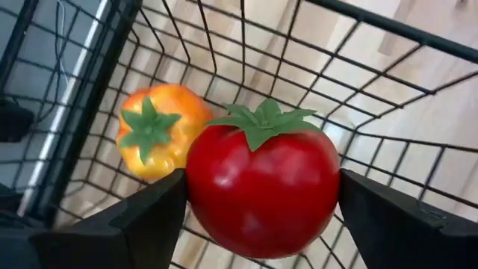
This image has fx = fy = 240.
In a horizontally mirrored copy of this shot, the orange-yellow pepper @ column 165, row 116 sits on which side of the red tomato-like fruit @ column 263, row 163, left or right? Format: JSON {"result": "right"}
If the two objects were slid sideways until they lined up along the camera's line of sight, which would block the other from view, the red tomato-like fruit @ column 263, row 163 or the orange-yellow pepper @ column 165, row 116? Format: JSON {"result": "the red tomato-like fruit"}
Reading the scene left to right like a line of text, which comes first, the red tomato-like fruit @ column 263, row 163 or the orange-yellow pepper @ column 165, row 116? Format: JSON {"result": "the orange-yellow pepper"}
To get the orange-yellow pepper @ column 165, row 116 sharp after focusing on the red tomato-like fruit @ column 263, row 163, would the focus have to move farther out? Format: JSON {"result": "yes"}
